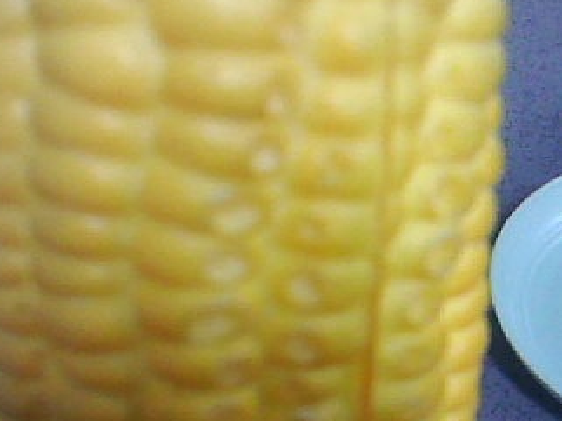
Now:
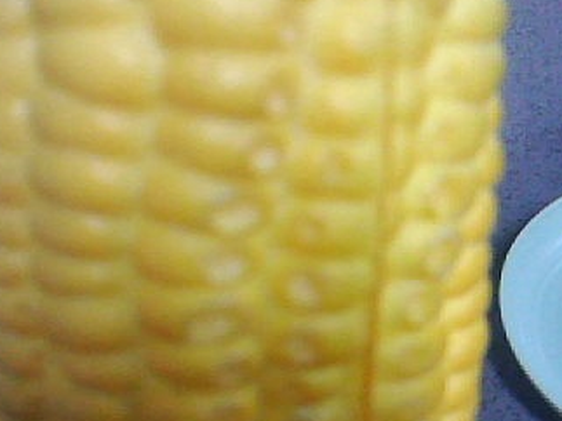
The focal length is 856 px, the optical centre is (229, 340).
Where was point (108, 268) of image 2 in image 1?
moved
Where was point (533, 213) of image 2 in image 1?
[524, 196]
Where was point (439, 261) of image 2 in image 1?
moved
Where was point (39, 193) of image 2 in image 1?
moved
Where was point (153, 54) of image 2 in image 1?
moved
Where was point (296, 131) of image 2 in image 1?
moved
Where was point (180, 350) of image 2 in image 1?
moved
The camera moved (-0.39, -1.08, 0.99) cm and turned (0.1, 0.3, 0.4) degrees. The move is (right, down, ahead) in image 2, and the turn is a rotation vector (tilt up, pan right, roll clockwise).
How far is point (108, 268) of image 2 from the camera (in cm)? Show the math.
Same point in image 1: it moved, so can't triangulate
Estimated depth ~ 6.8 cm
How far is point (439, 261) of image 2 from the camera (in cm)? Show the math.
Same point in image 1: it moved, so can't triangulate
Estimated depth ~ 7.3 cm
